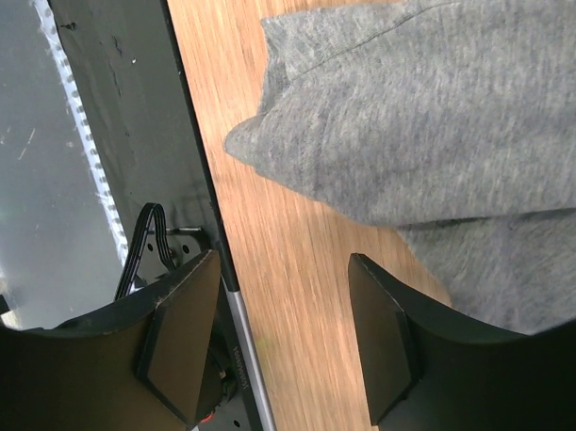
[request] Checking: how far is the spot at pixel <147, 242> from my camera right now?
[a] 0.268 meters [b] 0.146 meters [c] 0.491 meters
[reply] [a] 0.268 meters
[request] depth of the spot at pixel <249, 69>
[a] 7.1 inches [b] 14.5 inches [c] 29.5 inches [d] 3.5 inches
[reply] [a] 7.1 inches
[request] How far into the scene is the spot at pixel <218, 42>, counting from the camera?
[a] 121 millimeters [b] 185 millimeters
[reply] [b] 185 millimeters
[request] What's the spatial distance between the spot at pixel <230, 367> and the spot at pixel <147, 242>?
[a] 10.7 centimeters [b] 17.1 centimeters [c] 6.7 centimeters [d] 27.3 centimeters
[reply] [a] 10.7 centimeters
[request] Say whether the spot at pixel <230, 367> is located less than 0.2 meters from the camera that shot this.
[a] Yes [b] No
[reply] [b] No
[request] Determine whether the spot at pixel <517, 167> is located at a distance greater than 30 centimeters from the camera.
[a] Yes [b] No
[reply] [b] No
